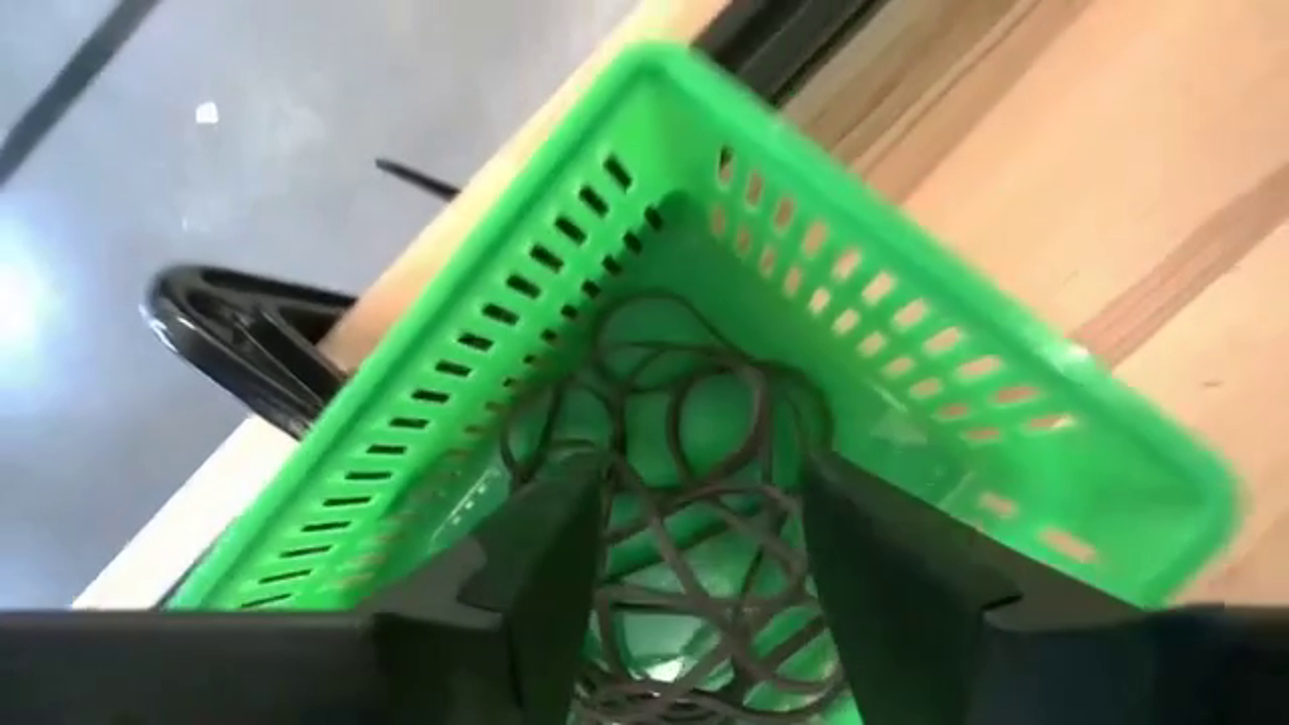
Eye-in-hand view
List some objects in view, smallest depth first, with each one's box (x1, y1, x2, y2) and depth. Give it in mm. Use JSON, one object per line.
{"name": "green plastic basket", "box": [173, 44, 1235, 608], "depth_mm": 134}
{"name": "black plastic handle", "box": [145, 266, 354, 437], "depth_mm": 149}

